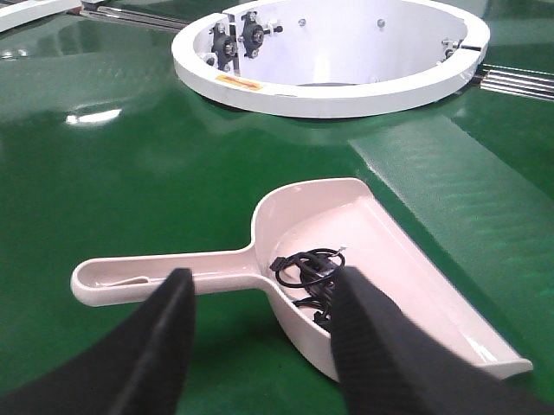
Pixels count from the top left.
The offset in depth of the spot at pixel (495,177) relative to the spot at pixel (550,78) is -22.0cm.
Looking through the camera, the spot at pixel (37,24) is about 110.3cm away.
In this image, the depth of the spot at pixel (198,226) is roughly 45.0cm.
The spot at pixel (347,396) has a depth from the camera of 11.2cm.
